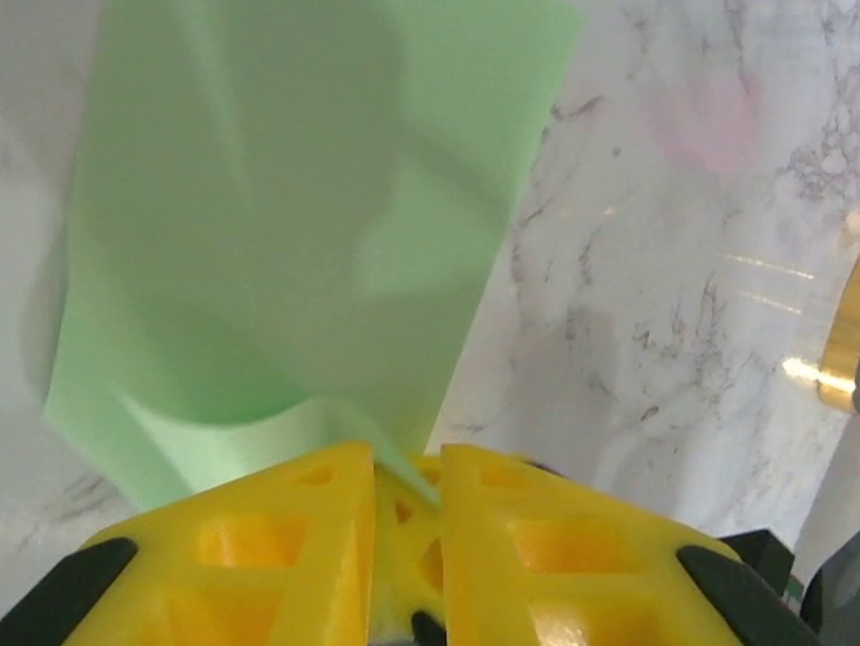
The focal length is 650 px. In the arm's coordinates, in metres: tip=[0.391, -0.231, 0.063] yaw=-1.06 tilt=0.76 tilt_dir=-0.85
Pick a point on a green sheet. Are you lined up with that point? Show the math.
Green sheet: at (324, 90)
Where the gripper would land if lowered straight down: (237, 354)
Offset right in the image ≈ 0.023 m
Offset up in the image ≈ 0.049 m
Image right, in the arm's axes = (cos(yaw), sin(yaw)) = (cos(-1.06), sin(-1.06)) = (0.489, -0.872)
Image up, in the arm's axes = (-sin(yaw), cos(yaw)) = (0.872, 0.489)
Move = offset right * image right + offset up * image up = 0.023 * (0.489, -0.872) + 0.049 * (0.872, 0.489) = (0.054, 0.004) m
New position = tip + move = (0.391, -0.231) + (0.054, 0.004) = (0.445, -0.227) m
Distance to move = sqrt(0.054^2 + 0.004^2) = 0.054 m
Lined up (within 0.02 m)? 0.054 >= 0.02, so no
